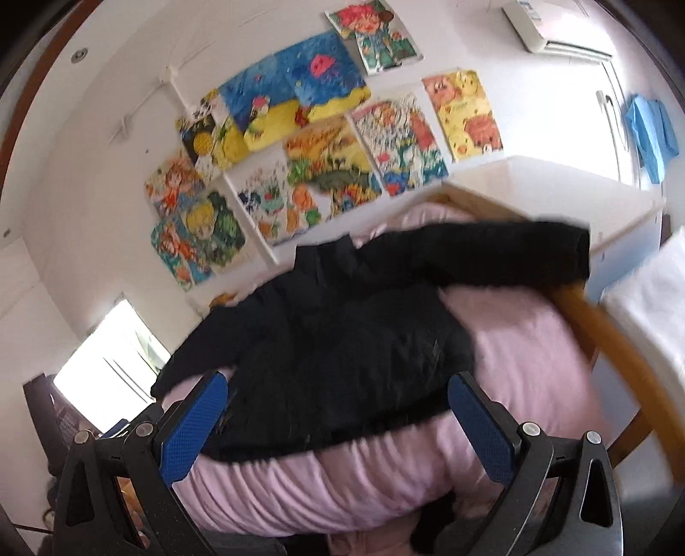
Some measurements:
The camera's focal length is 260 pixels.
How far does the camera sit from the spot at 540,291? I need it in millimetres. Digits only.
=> 386
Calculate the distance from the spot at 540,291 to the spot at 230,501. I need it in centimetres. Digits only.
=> 68.1
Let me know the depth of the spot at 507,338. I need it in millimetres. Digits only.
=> 335
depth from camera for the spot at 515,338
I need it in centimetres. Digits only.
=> 32.8
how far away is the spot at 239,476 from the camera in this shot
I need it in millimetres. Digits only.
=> 365
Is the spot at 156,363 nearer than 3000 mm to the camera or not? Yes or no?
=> yes
